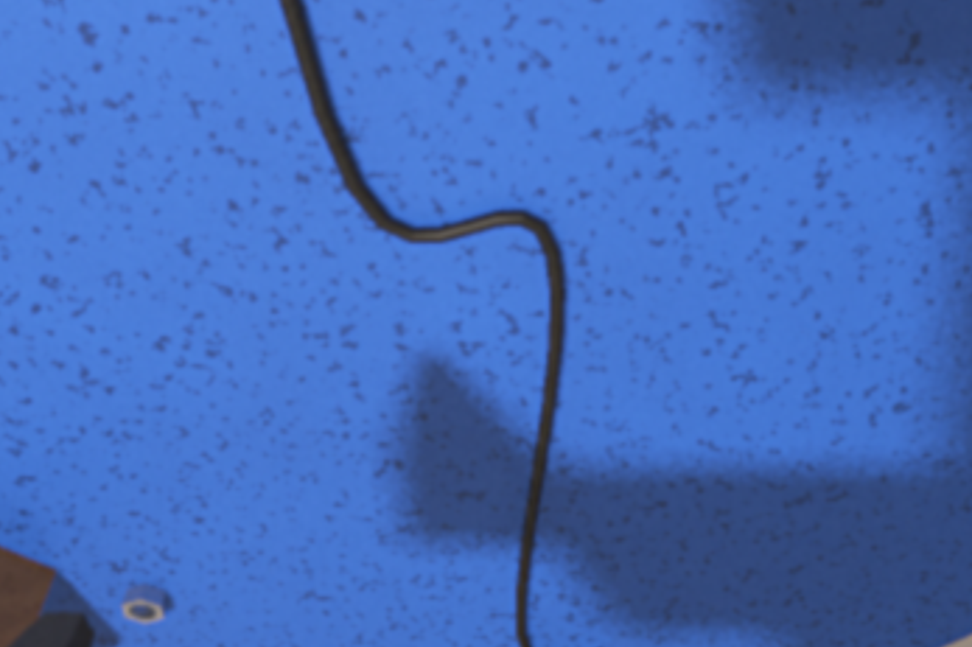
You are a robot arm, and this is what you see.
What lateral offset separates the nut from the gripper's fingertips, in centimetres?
left: 10.6 centimetres

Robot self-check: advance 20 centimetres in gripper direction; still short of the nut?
no

